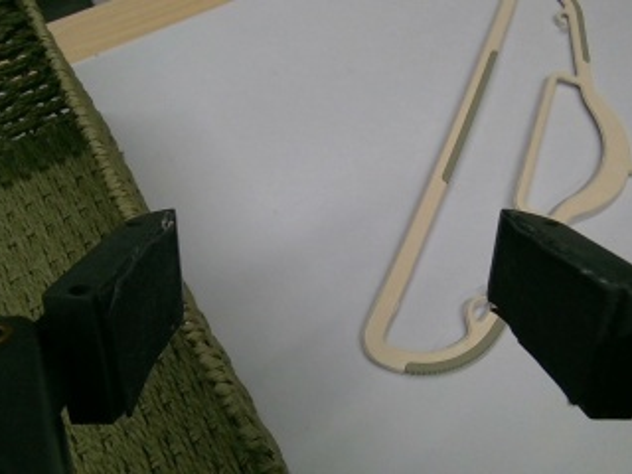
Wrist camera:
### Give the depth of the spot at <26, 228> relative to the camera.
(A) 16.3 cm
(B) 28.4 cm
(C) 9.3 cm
(B) 28.4 cm

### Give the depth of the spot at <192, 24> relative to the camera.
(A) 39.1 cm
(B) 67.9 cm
(A) 39.1 cm

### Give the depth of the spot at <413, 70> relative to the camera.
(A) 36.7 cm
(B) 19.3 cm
(A) 36.7 cm

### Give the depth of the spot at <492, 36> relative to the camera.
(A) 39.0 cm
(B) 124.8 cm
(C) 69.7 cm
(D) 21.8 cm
(A) 39.0 cm

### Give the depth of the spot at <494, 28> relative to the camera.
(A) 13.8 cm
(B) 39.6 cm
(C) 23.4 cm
(B) 39.6 cm

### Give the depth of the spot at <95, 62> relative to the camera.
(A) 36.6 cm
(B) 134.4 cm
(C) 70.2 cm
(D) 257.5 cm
(A) 36.6 cm

